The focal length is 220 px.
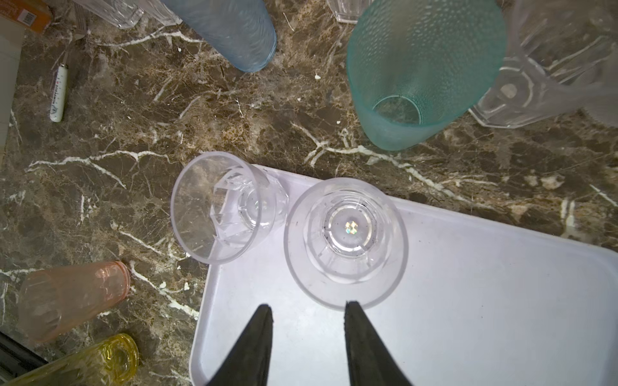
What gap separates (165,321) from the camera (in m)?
0.293

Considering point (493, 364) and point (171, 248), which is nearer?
point (493, 364)

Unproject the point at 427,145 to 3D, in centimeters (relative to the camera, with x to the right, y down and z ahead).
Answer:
(12.1, -4.4, 22.0)

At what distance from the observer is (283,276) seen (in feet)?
0.819

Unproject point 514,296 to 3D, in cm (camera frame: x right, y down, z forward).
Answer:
(18.5, 8.8, 19.4)

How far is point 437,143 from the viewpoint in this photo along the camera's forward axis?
0.218 meters

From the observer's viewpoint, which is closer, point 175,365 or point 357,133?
point 357,133

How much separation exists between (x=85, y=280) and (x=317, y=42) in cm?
38.4

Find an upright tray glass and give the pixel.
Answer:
(346, 240)

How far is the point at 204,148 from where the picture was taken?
287mm

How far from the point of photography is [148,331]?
0.300m

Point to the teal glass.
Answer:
[425,67]

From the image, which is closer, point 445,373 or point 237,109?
point 445,373

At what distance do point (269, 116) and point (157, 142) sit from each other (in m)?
0.173

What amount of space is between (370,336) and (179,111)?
0.337 meters

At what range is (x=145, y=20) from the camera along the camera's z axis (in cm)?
32.1

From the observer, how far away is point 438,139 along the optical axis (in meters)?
0.218

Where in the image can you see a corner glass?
(230, 206)

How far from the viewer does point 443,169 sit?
216 millimetres

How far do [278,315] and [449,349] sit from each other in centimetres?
17.5
